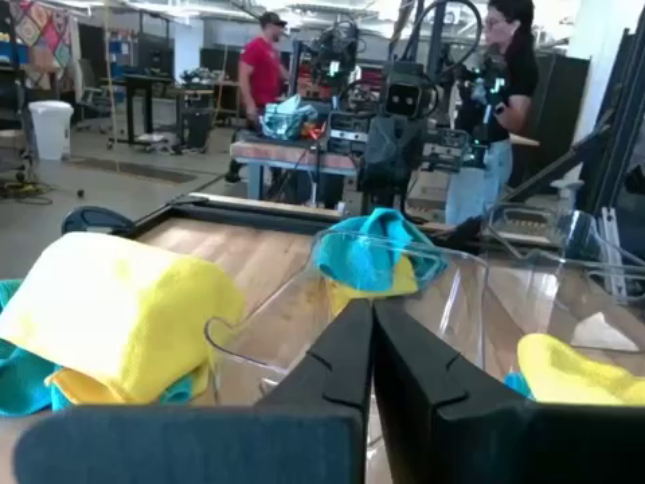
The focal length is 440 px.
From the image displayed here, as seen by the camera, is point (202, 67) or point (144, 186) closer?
point (144, 186)

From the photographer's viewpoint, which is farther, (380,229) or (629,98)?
(629,98)

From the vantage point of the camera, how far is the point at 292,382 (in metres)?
0.065

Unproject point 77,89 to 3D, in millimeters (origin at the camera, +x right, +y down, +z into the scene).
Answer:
(-2504, -1559, 4500)

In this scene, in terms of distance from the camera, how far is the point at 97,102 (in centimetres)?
470.6

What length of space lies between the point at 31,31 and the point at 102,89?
81.9 cm

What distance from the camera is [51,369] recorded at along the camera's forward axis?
1.120 ft

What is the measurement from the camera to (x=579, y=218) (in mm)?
687

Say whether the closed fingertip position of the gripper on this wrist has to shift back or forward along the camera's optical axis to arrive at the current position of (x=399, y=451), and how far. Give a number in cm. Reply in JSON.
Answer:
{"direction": "back", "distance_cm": 3.1}

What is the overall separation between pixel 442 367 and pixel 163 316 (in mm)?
298

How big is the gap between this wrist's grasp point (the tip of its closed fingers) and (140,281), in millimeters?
287

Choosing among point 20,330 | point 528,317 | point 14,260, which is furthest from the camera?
point 14,260

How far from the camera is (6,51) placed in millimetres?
3586

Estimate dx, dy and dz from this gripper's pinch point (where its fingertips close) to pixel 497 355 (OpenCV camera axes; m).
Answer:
(0.172, 0.100, 0.344)

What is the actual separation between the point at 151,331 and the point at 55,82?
4.867m

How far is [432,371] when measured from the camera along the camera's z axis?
6.8cm

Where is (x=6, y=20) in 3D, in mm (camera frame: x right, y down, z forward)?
(-2525, -1766, 3531)

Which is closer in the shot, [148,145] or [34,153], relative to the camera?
[34,153]

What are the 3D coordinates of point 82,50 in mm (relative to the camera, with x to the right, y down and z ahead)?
(-2428, -1941, 4460)

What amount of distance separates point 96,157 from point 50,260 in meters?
4.891

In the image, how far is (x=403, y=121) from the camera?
56.1 centimetres

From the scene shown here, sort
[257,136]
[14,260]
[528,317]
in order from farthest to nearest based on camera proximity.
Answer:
1. [14,260]
2. [257,136]
3. [528,317]

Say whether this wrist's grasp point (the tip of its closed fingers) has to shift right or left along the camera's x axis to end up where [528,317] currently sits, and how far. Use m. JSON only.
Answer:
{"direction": "right", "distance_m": 0.240}

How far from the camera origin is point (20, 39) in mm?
3840

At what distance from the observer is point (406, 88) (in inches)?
22.44

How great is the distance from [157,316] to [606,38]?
13.335 feet

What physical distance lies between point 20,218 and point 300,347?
3.417 m
